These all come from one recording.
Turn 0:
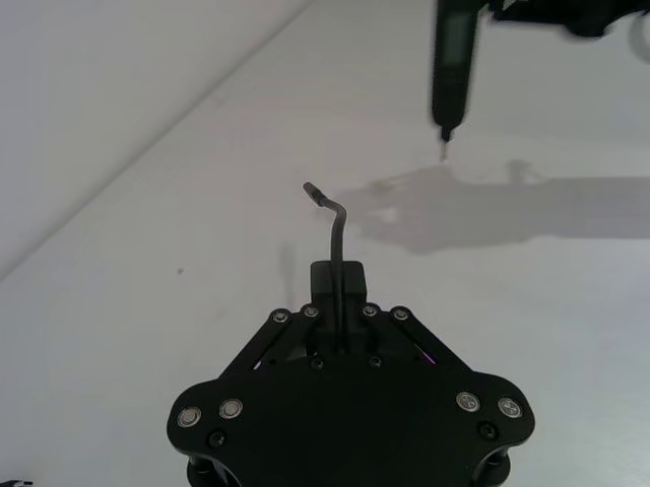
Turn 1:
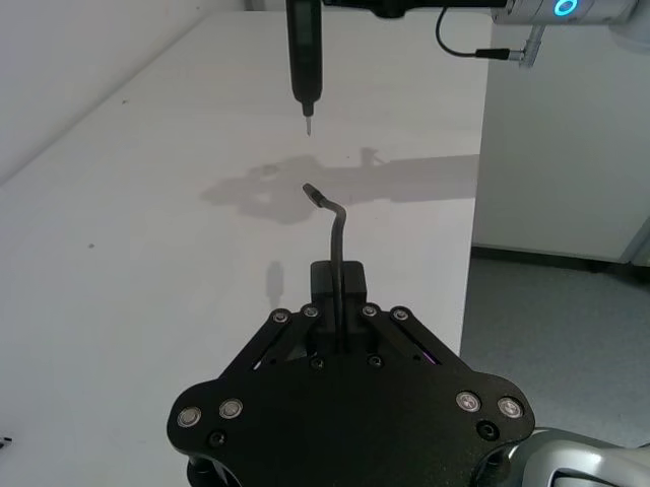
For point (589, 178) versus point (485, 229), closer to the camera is point (589, 178).
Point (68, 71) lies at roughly 586 millimeters from the camera.
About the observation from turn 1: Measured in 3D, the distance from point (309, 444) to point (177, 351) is 271 millimeters.
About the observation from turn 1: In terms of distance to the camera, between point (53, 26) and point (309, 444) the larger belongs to point (53, 26).
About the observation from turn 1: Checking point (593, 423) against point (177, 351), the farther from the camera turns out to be point (593, 423).
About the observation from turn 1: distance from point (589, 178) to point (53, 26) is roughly 1258 millimeters
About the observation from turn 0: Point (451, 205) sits 343 millimeters from the camera.
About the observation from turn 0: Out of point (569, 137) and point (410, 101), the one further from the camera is point (410, 101).
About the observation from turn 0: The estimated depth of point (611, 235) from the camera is 292 millimeters.
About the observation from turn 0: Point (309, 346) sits 147 millimeters from the camera.
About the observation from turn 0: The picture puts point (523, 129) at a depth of 385 millimeters.
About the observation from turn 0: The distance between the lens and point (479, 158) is 372 millimeters.
